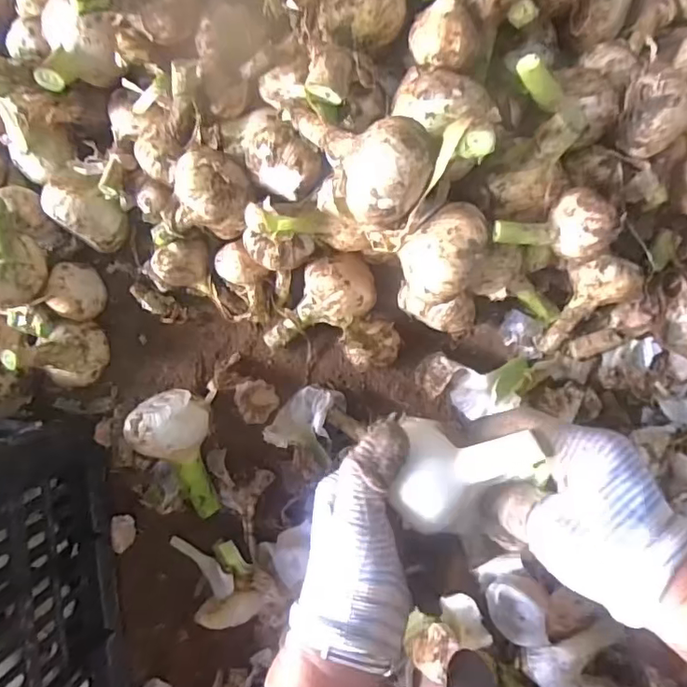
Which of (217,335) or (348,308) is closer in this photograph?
(348,308)

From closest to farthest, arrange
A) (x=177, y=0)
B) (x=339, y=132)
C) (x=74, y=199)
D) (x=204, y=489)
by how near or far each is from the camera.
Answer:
1. (x=339, y=132)
2. (x=177, y=0)
3. (x=74, y=199)
4. (x=204, y=489)

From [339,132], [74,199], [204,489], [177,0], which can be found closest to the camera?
[339,132]

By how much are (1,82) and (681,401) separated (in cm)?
54.0

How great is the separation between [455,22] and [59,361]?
0.36 metres

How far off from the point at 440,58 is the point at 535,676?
1.337 ft

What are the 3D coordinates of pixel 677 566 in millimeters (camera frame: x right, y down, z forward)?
(147, 98, 236)

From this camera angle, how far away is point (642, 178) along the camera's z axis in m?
0.35

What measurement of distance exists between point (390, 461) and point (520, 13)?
0.28 metres

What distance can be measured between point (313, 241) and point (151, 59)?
0.575 ft

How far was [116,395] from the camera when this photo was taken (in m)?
0.46

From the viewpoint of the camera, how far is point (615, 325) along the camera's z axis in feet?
1.34

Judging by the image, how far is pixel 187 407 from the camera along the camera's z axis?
0.40m

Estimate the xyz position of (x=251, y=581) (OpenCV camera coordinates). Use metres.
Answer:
(-0.076, 0.197, 0.441)

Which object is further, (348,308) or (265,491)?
(265,491)

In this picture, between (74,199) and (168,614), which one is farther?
(168,614)

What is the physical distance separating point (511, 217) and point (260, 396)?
24.1cm

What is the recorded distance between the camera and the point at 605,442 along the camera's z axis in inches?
10.15

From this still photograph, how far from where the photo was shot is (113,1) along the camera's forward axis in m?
0.34

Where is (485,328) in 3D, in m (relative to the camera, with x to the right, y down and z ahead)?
(0.114, -0.012, 0.427)

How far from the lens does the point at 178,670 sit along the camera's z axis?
469mm

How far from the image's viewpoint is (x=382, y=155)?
28.4 centimetres

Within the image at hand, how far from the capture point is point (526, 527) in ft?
0.87
